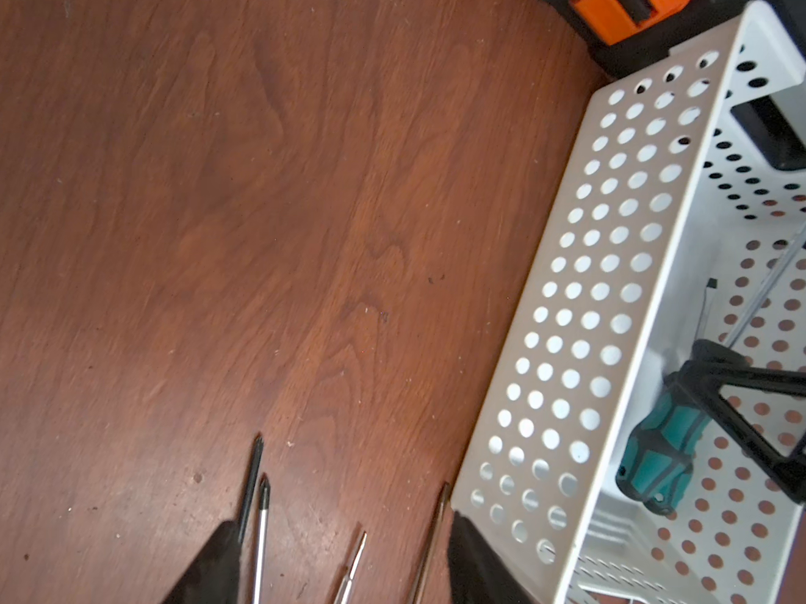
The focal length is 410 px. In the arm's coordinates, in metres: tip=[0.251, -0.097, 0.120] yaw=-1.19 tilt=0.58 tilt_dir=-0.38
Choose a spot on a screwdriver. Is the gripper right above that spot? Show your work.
Screwdriver: pixel (656, 468)
Going straight down, the gripper lands at: (246, 400)
Gap right in the picture ≈ 0.279 m
Gap up in the picture ≈ -0.073 m
Picture right, in the arm's axes = (cos(yaw), sin(yaw)) = (cos(-1.19), sin(-1.19)) = (0.372, -0.928)
Picture up, in the arm's axes = (-sin(yaw), cos(yaw)) = (0.928, 0.372)
Move = gap right · picture right + gap up · picture up = 0.279 · (0.372, -0.928) + (-0.073) · (0.928, 0.372) = (0.036, -0.286) m
New position = tip + move = (0.251, -0.097) + (0.036, -0.286) = (0.287, -0.383) m
Distance to move = √(0.036² + (-0.286)²) = 0.288 m
Lined up (within 0.02 m)? 0.288 ≥ 0.02, so no
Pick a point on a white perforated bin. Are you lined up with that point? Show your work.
White perforated bin: pixel (676, 208)
Going straight down, the gripper lands at: (246, 400)
Gap right in the picture ≈ 0.182 m
Gap up in the picture ≈ 0.083 m
Picture right, in the arm's axes = (cos(yaw), sin(yaw)) = (cos(-1.19), sin(-1.19)) = (0.372, -0.928)
Picture up, in the arm's axes = (-sin(yaw), cos(yaw)) = (0.928, 0.372)
Move = gap right · picture right + gap up · picture up = 0.182 · (0.372, -0.928) + 0.083 · (0.928, 0.372) = (0.145, -0.138) m
New position = tip + move = (0.251, -0.097) + (0.145, -0.138) = (0.396, -0.235) m
Distance to move = √(0.145² + (-0.138)²) = 0.200 m
Lined up (within 0.02 m)? 0.200 ≥ 0.02, so no
